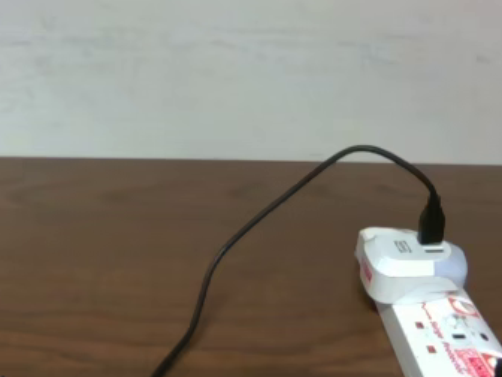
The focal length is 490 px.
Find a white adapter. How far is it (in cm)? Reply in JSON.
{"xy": [448, 349], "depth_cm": 29.1}
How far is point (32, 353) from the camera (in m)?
0.329
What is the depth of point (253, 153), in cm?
61.6
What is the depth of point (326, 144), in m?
0.610
